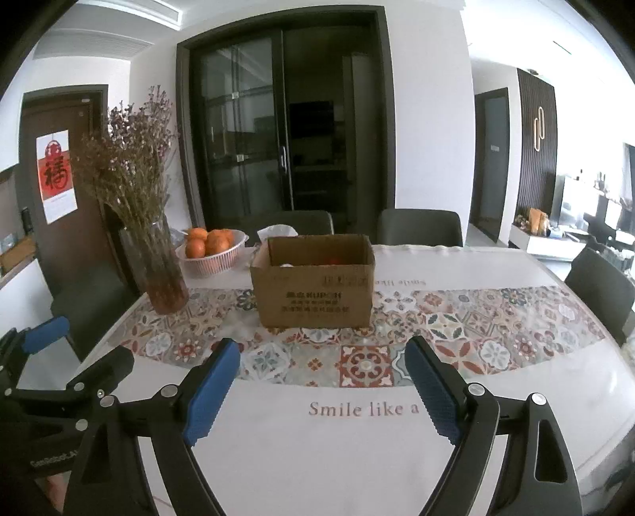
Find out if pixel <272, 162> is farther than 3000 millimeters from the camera No.
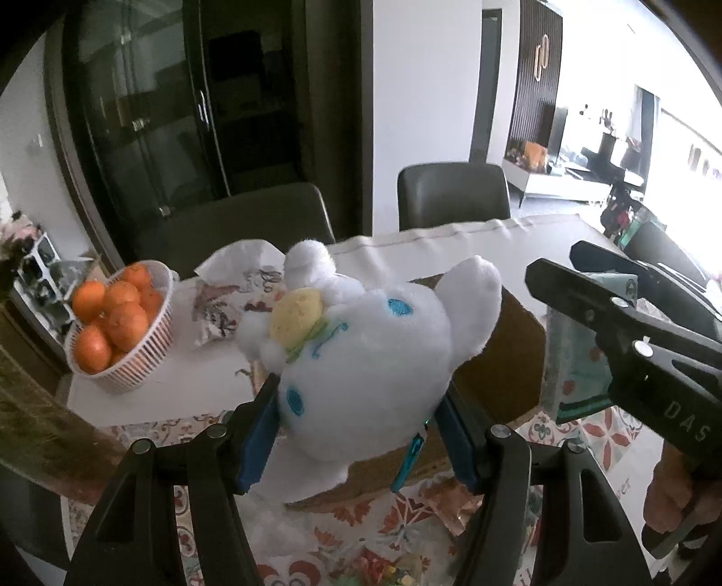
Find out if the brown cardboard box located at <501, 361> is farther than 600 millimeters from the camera No.
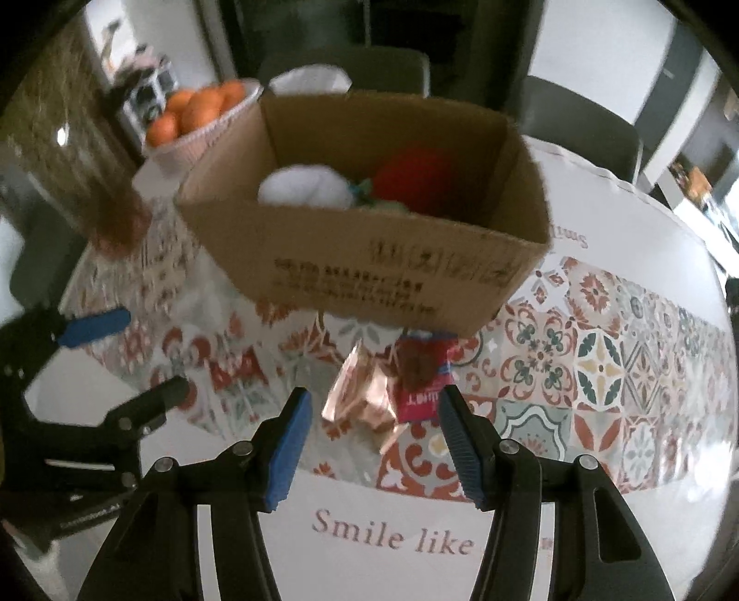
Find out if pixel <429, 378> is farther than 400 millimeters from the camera No.
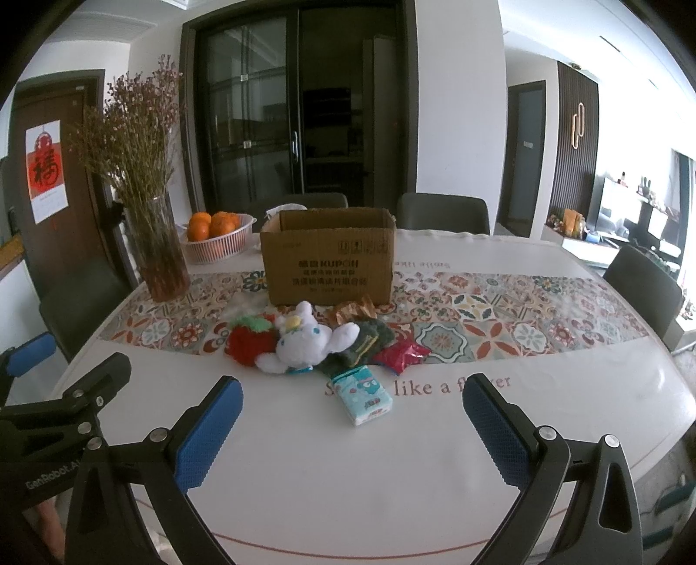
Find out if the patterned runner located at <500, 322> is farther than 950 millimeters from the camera No.
